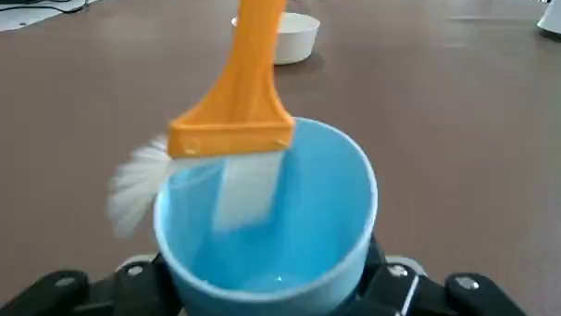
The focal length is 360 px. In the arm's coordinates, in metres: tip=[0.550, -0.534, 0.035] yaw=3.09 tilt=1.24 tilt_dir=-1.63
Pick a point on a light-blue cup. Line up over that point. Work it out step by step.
Light-blue cup: at (279, 275)
Going straight down, the gripper lands at: (278, 231)
Offset right in the picture ≈ 0.000 m
Offset up in the picture ≈ -0.003 m
Picture right, in the arm's axes = (cos(yaw), sin(yaw)) = (cos(3.09), sin(3.09)) = (-0.999, 0.052)
Picture up, in the arm's axes = (-sin(yaw), cos(yaw)) = (-0.052, -0.999)
Move = offset right · picture right + offset up · picture up = 0.000 · (-0.999, 0.052) + (-0.003) · (-0.052, -0.999) = (0.000, 0.003) m
Target = tip + move = (0.550, -0.534) + (0.000, 0.003) = (0.550, -0.531) m
Distance to move = √(0.000² + 0.003²) = 0.003 m
Lined up to begin with (within 0.02 m)? 0.003 < 0.02, so yes
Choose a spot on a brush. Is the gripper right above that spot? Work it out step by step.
Brush: at (242, 127)
Going straight down, the gripper lands at: (278, 231)
Offset right in the picture ≈ -0.010 m
Offset up in the picture ≈ -0.022 m, ignoring height (the point only appears above the landing spot because of the viewpoint)
Picture right, in the arm's axes = (cos(yaw), sin(yaw)) = (cos(3.09), sin(3.09)) = (-0.999, 0.052)
Picture up, in the arm's axes = (-sin(yaw), cos(yaw)) = (-0.052, -0.999)
Move = offset right · picture right + offset up · picture up = -0.010 · (-0.999, 0.052) + (-0.022) · (-0.052, -0.999) = (0.011, 0.021) m
Target = tip + move = (0.550, -0.534) + (0.011, 0.021) = (0.561, -0.513) m
Distance to move = √(0.011² + 0.021²) = 0.024 m
Lined up (within 0.02 m)? 0.024 ≥ 0.02, so no
